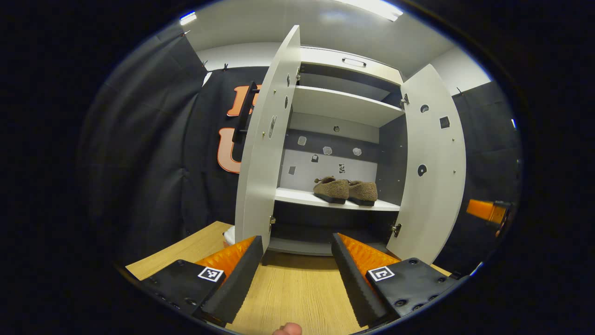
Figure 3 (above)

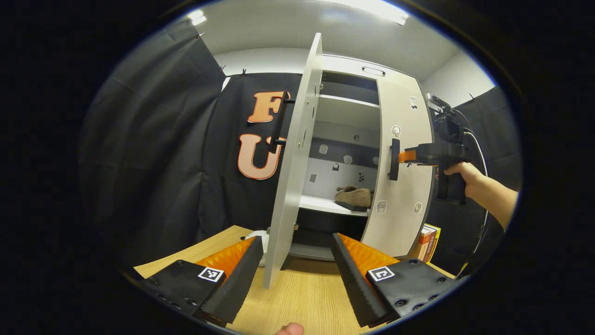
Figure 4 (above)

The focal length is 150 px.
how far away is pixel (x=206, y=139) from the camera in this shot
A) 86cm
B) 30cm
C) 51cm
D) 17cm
A) 86cm
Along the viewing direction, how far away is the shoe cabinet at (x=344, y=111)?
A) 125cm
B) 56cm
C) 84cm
B) 56cm
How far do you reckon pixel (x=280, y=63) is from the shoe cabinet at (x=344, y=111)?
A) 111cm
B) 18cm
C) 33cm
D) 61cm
A) 111cm
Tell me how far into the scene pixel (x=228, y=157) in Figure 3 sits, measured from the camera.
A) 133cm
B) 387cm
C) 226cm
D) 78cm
D) 78cm
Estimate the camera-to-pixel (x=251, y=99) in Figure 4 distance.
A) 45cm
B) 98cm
B) 98cm
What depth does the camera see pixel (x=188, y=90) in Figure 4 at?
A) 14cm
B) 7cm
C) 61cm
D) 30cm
C) 61cm
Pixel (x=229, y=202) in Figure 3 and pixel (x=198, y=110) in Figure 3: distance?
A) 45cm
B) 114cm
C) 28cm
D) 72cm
D) 72cm
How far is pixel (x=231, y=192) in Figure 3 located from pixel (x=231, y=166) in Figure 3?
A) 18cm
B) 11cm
A) 18cm
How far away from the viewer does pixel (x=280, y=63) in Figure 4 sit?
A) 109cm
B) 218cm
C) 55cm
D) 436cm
A) 109cm
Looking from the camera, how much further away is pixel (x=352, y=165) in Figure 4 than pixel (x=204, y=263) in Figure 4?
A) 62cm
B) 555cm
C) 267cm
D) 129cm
A) 62cm
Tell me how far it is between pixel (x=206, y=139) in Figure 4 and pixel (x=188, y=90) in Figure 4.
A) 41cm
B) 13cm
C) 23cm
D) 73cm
A) 41cm
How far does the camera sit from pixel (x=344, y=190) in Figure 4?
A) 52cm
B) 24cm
A) 52cm
